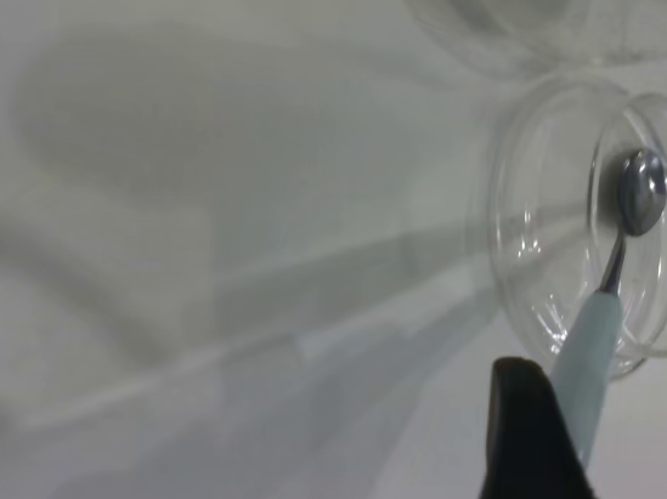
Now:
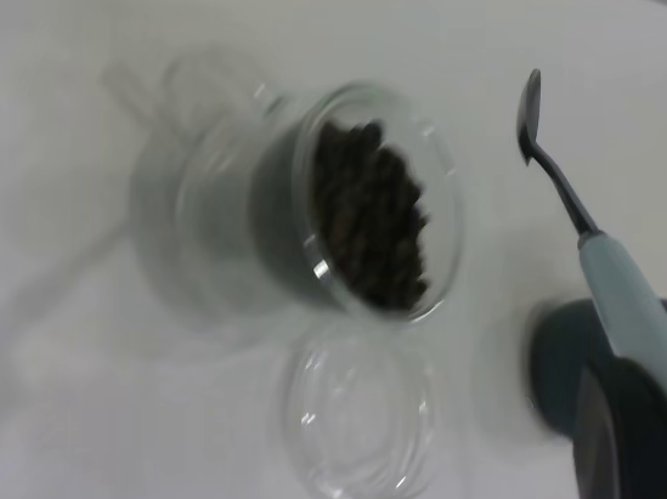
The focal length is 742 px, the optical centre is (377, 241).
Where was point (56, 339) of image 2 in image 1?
[260, 14]
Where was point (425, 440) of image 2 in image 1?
out of view
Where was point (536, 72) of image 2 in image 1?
out of view
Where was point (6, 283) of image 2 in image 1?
out of view
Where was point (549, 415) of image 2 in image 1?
out of view
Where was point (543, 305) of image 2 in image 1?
out of view
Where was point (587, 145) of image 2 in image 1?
out of view
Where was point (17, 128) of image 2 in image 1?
out of view
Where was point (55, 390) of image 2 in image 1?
[264, 93]
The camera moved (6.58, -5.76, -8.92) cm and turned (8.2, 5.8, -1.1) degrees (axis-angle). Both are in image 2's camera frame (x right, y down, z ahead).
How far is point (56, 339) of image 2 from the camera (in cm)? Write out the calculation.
Match in image 1: (260, 14)
Lens distortion: small
Corrected for the turn = (260, 14) rotated by (-8.2, -5.8, 1.1) degrees = (190, 120)
Parallax in y = 120 - 339 = -219 px
Pixels from centre = 120 - 241 = -121 px
Depth = (focal length × move down - pixels from centre × move ahead) / parallax = (742 × (-5.76) - (-121) × (-8.92)) / (-219) = (-4273.92 - 1079.32) / (-219) = -5353.24 / (-219) = 24.4 cm
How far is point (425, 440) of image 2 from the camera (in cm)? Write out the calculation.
Match in image 1: out of view, so can't triangulate
Depth by eye ≈ 37.7 cm
